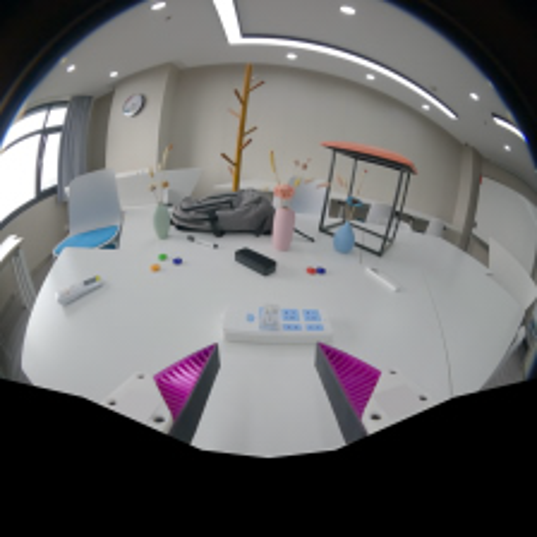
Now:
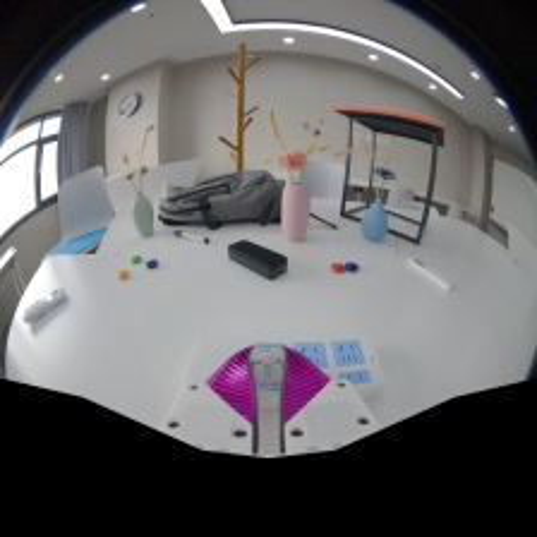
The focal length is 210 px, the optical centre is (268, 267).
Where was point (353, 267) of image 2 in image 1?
[322, 270]
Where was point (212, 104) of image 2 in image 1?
[212, 113]
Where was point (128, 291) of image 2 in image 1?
[162, 279]
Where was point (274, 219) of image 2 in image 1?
[266, 231]
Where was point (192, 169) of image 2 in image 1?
[193, 177]
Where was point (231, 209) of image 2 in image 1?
[233, 222]
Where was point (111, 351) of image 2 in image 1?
[160, 317]
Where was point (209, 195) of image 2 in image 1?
[216, 209]
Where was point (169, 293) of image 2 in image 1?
[196, 281]
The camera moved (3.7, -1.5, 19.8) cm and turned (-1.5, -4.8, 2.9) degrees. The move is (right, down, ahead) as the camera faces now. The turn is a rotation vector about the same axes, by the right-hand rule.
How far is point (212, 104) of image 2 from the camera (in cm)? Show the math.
In image 1: (212, 113)
Lens distortion: too large to triangulate
Estimated depth ≈ 197.0 cm
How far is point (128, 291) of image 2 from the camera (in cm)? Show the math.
In image 1: (162, 279)
Lens distortion: too large to triangulate
Estimated depth ≈ 34.9 cm
